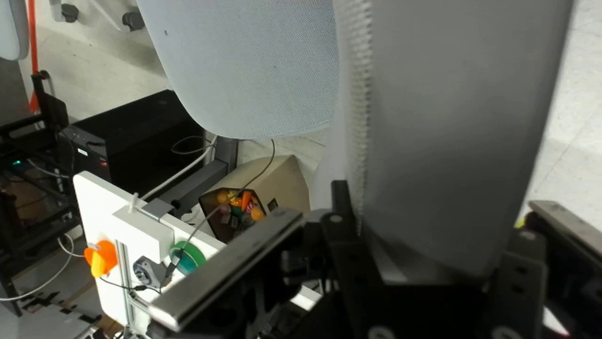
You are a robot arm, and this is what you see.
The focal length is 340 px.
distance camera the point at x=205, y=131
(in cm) 143.7 cm
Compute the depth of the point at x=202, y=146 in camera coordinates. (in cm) 143.4 cm
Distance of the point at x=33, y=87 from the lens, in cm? 187.0 cm
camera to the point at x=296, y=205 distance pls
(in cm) 123.8 cm
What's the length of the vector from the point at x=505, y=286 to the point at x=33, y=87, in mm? 2376 mm
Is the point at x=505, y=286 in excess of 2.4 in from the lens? yes
